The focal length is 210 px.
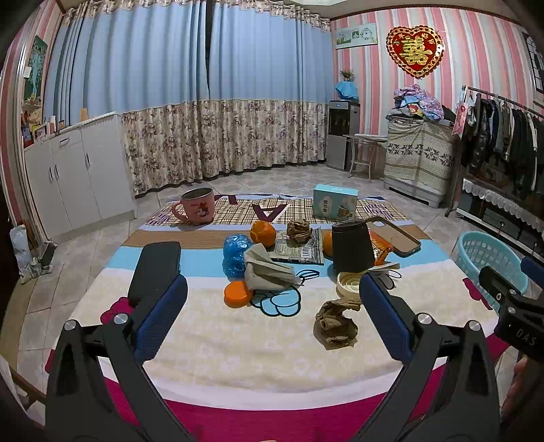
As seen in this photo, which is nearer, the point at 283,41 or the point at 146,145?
the point at 146,145

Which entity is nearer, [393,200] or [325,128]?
[393,200]

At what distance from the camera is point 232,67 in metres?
2.034

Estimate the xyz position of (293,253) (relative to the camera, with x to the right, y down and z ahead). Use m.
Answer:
(0.040, 0.068, 0.378)

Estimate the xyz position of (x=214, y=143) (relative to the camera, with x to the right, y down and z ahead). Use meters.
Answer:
(-0.672, -0.848, 2.307)

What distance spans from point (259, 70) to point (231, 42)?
1.790 ft

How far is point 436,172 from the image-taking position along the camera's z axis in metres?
1.619

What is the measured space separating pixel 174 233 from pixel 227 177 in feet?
7.298

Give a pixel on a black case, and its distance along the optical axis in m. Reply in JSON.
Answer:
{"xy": [156, 268], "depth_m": 0.310}

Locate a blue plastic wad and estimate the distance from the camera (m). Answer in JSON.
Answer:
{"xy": [235, 250], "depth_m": 0.330}

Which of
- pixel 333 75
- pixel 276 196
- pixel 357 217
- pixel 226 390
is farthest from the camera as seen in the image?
pixel 333 75

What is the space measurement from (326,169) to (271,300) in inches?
113.66

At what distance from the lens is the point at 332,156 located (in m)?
3.016

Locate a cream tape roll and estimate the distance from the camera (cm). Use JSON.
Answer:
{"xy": [348, 284], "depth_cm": 29.9}

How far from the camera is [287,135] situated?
9.262 ft

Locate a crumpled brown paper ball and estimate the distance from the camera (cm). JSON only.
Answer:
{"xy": [336, 329], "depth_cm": 21.0}

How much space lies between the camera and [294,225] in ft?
1.284

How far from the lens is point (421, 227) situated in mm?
1397

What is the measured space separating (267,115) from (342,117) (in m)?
1.091

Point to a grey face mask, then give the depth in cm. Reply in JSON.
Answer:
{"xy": [267, 268], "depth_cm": 29.1}

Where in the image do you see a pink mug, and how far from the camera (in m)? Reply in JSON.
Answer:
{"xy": [197, 205], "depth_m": 0.452}

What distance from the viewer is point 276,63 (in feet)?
7.445

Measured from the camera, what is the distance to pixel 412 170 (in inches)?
72.65
